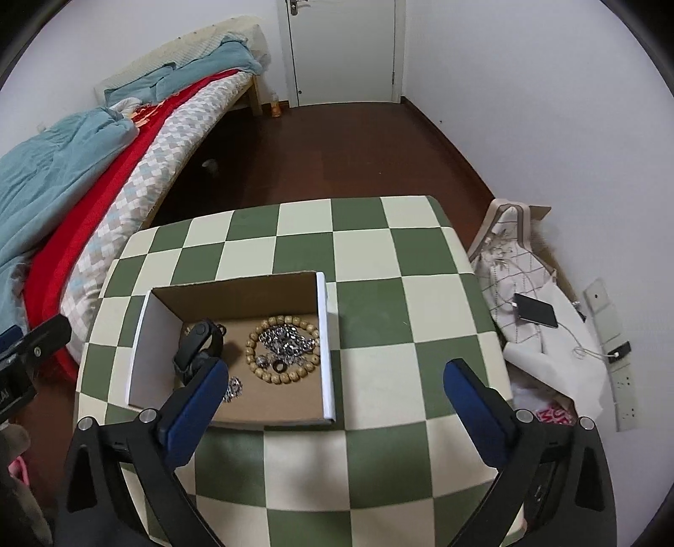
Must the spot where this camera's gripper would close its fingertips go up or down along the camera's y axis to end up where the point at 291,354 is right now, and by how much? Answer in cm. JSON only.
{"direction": "down", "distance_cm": 2.8}

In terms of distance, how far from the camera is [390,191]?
1.039 meters

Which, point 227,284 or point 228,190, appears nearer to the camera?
point 227,284

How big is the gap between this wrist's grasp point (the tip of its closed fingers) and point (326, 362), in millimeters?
41

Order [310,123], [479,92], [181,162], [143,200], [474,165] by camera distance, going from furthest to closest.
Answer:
[310,123] > [474,165] > [479,92] > [181,162] > [143,200]

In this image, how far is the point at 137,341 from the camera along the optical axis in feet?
0.580

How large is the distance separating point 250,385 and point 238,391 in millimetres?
13

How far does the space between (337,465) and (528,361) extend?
0.473 m

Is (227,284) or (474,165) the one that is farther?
(474,165)

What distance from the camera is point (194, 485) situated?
165 mm

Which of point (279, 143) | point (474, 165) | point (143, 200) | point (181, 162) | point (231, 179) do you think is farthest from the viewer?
point (279, 143)

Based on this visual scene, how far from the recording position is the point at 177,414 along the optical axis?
0.217 feet

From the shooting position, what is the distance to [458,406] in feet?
0.296

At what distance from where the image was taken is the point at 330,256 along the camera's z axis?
0.303m

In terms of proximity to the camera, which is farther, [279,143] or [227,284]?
[279,143]

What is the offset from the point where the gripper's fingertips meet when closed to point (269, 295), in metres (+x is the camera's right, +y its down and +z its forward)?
(-0.061, -0.028, 0.100)

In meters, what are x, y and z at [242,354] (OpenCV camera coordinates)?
(-0.092, 0.068, 0.240)

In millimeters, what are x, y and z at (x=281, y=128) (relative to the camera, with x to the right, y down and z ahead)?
(-359, -1050, 1471)

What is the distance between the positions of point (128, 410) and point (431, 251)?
41.5cm

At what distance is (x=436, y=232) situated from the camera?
12.64 inches

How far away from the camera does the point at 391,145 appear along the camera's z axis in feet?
4.195

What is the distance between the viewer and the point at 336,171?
1134mm

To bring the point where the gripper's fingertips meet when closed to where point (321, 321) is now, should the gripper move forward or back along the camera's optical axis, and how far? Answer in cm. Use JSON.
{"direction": "forward", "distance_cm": 5.6}

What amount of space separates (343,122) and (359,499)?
1824mm

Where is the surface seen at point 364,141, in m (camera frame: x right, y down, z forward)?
(0.166, -0.819, 1.305)

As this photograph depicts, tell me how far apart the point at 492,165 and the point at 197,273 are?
1.127 metres

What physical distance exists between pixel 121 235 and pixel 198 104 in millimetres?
730
